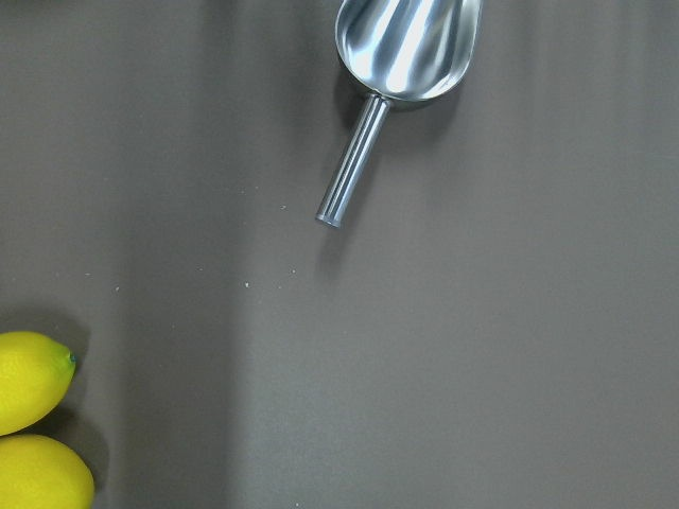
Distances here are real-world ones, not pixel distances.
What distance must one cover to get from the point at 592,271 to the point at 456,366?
0.13 meters

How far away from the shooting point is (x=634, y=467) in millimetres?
399

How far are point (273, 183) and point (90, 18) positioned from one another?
185mm

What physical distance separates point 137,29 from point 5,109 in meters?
0.12

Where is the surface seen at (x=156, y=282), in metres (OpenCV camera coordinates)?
(-0.141, 0.023, 0.376)

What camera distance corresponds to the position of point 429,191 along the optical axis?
0.39 m

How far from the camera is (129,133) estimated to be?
1.222 feet

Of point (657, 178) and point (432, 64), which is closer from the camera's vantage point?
point (432, 64)

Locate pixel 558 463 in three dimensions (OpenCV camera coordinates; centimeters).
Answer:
(17.6, 17.1, 39.6)

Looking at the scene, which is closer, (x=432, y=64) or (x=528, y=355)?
(x=432, y=64)

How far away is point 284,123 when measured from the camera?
1.240 ft

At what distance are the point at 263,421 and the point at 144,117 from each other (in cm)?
25.2

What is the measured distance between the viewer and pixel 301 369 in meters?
0.38

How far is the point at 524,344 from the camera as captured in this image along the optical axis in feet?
1.29

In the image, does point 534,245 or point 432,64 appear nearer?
point 432,64

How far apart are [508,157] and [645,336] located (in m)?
0.18

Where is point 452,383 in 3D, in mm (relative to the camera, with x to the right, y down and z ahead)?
(89, 104, 390)

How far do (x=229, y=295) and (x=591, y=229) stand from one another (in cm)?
29.1

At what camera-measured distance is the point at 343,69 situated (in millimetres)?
343

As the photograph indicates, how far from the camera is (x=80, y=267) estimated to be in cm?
37.3

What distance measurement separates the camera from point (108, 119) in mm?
371
